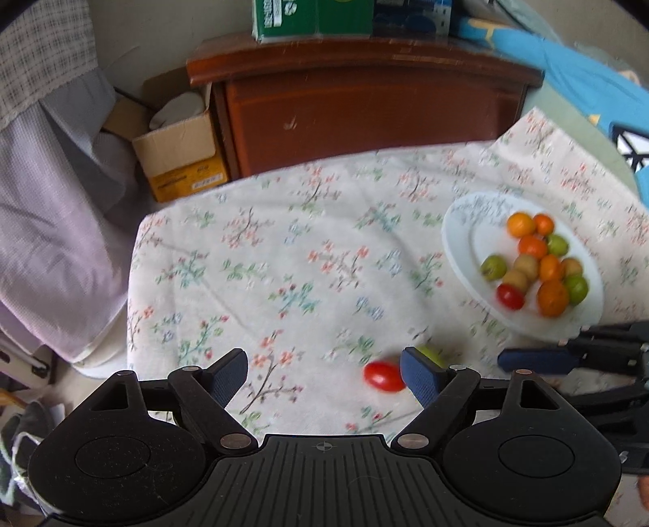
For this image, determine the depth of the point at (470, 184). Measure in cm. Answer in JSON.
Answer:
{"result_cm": 34.1}
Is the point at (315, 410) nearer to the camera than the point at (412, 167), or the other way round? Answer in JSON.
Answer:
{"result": "point at (315, 410)"}
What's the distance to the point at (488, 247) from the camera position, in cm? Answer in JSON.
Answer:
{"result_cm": 27.9}
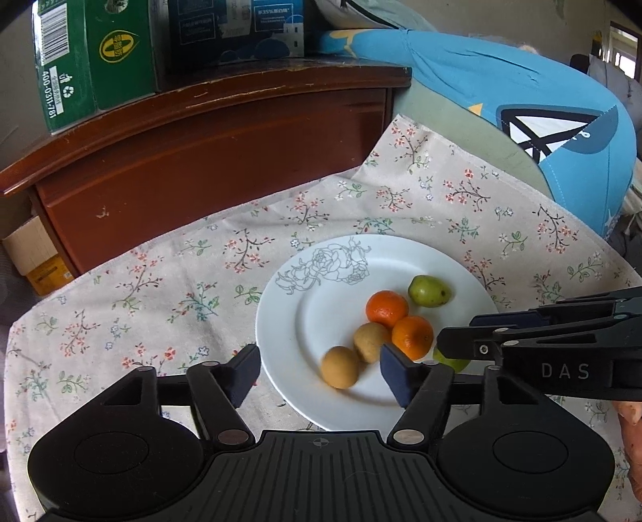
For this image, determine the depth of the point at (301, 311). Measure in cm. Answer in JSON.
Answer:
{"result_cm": 24.5}
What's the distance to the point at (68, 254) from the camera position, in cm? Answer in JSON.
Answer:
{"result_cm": 24.5}
